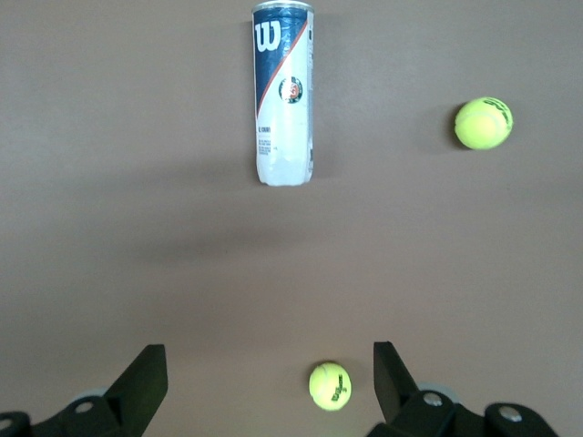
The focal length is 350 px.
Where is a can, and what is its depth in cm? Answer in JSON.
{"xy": [282, 23], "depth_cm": 39.4}
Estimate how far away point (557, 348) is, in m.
0.596
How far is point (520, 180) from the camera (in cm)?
51.9
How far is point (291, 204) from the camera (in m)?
0.525
